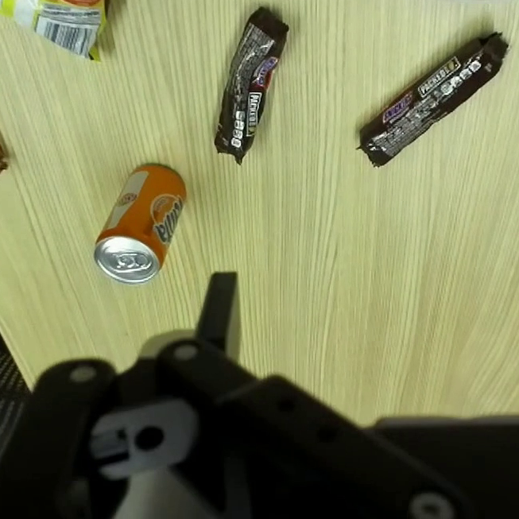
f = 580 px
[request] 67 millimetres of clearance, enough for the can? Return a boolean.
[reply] True
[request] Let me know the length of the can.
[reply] The length of the can is about 113 millimetres.
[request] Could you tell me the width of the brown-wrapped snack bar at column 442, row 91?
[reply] The brown-wrapped snack bar at column 442, row 91 measures 35 millimetres across.
